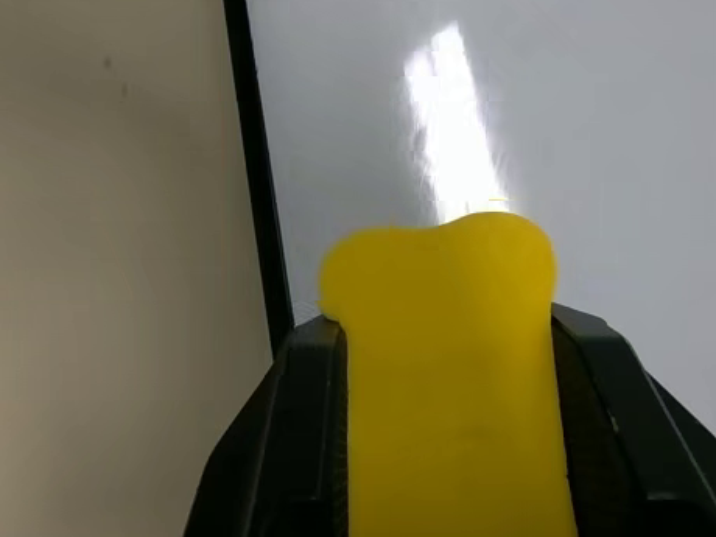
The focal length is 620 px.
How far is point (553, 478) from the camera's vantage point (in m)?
0.075

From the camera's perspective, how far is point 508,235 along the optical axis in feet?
0.299

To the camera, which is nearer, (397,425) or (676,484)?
(676,484)

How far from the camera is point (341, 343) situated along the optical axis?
88 millimetres

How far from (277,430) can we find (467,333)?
3.1cm

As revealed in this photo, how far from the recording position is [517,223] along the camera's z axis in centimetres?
9.2

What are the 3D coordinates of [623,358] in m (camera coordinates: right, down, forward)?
(0.033, 0.011, 0.075)

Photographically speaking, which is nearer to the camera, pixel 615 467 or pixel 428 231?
pixel 615 467

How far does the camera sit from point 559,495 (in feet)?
0.244

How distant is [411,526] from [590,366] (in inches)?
1.16

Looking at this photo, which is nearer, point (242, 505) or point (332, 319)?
point (242, 505)

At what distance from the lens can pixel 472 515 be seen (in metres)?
0.074

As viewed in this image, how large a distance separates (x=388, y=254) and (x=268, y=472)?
3.9 cm

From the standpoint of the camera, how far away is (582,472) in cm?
7.2

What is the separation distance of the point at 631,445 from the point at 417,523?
27 millimetres

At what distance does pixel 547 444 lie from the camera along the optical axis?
77 mm

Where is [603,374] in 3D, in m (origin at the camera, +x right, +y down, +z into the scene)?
(0.030, 0.013, 0.073)

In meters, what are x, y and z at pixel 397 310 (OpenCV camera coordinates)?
(0.006, 0.006, 0.089)

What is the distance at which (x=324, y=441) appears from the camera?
0.219 ft
